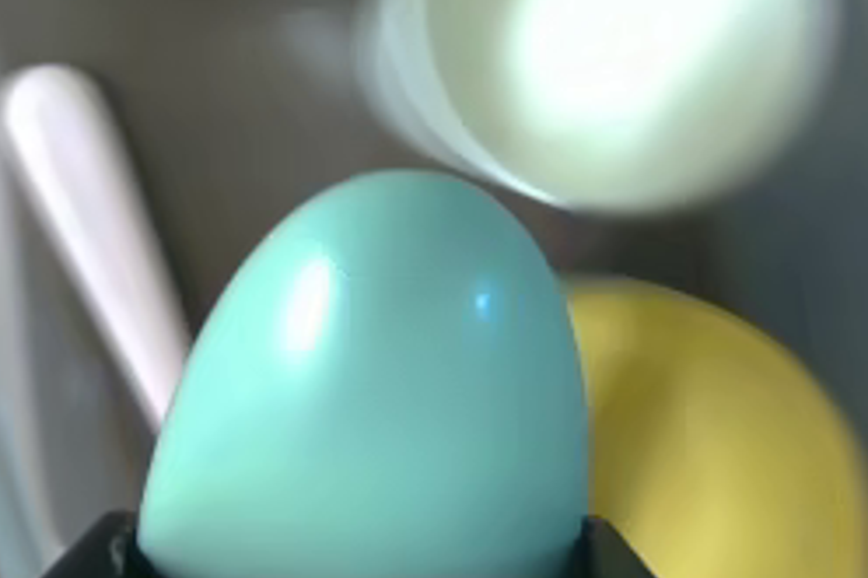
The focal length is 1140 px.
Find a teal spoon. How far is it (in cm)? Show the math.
Pixel: (369, 474)
Endpoints: (145, 499), (586, 499)
Apparent size = 586 - 145 = 441 px
Actual size ≈ 3.4 cm
Depth = focal length × actual size / apparent size = 1140 × 3.4 / 441 = 8.8 cm
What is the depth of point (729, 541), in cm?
24.6
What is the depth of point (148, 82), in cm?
26.9
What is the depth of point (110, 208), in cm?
26.5
